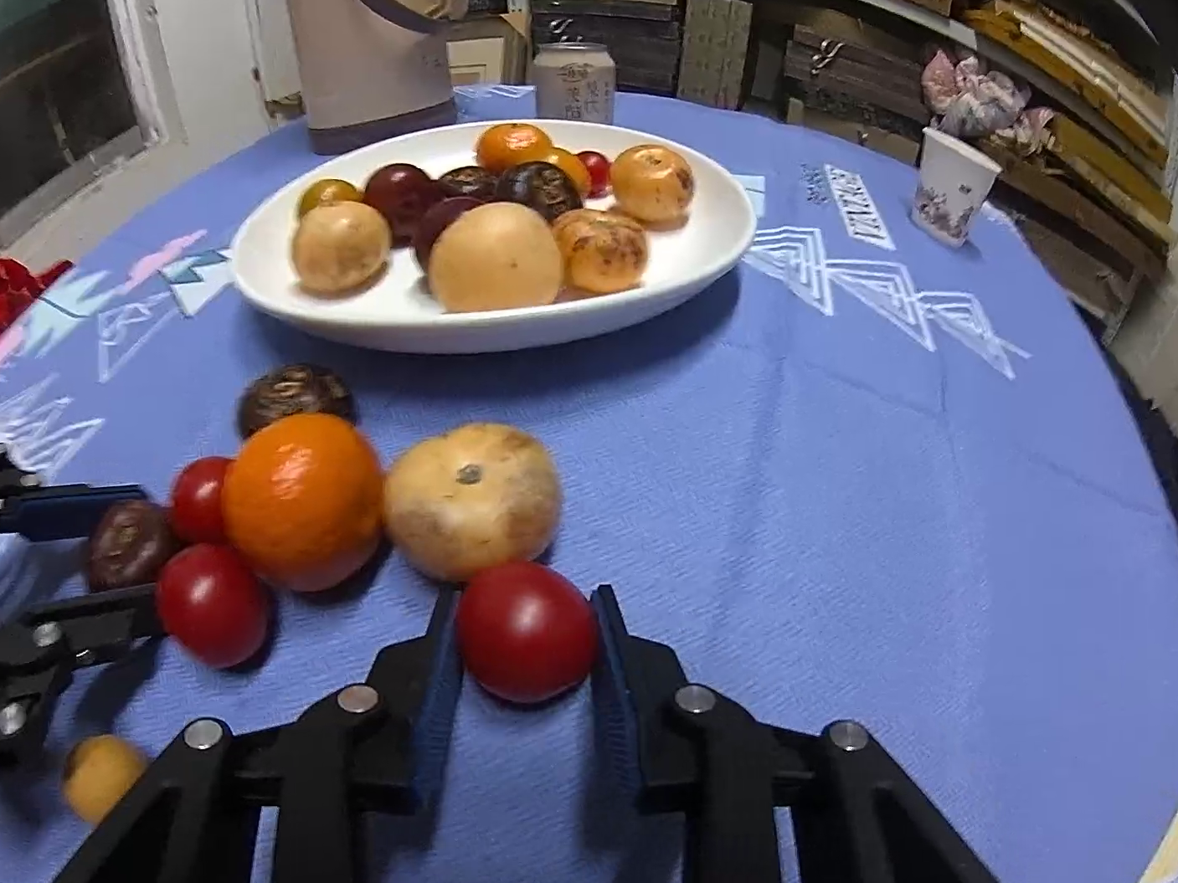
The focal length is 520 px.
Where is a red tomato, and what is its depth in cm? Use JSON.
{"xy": [524, 625], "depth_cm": 10.0}
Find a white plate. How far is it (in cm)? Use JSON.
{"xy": [720, 213], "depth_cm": 21.4}
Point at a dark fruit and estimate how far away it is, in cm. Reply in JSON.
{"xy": [542, 187], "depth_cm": 20.3}
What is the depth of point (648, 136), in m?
0.26
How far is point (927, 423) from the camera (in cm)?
16.1
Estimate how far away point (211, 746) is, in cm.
6.1
